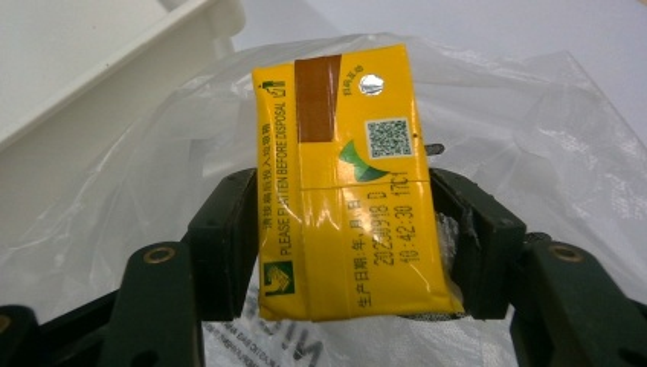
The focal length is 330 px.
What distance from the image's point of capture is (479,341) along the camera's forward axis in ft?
0.511

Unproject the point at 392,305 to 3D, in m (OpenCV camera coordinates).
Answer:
(0.014, 0.025, 0.068)

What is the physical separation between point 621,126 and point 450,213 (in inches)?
3.61

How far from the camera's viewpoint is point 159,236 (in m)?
0.173

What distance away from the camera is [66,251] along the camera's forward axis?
0.132 metres

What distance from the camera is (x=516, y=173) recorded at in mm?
169

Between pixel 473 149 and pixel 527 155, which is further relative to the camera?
pixel 473 149

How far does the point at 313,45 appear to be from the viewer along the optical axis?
8.24 inches

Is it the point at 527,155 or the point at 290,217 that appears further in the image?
the point at 527,155

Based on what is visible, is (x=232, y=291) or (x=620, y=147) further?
(x=620, y=147)

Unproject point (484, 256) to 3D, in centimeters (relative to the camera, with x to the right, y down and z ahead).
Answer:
(3.6, 1.6, 7.3)

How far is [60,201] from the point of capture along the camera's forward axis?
0.435 feet

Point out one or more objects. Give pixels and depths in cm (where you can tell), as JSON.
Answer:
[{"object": "white rectangular bin", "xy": [98, 69], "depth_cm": 12.6}, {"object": "crumpled clear plastic bag", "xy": [534, 121]}, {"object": "yellow drink carton", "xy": [347, 184], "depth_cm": 7.3}]

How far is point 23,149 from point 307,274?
131 mm

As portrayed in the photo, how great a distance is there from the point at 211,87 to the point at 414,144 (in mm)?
76

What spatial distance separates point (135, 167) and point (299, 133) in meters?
0.104

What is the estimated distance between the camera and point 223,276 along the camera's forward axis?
7.2 centimetres

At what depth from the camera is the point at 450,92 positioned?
17.7 centimetres
